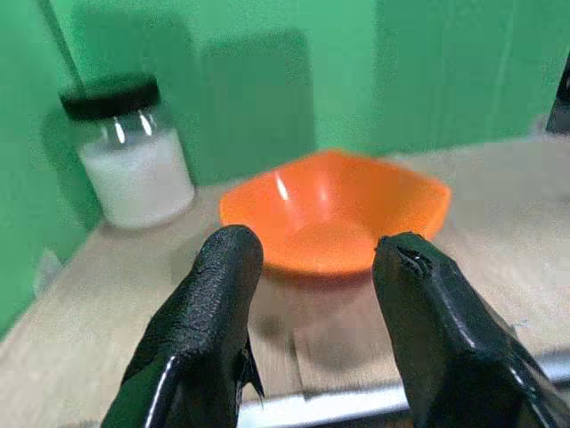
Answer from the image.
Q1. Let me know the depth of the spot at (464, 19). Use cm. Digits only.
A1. 42.1

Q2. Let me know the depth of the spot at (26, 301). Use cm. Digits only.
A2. 32.8

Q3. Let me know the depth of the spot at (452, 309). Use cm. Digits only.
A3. 6.5

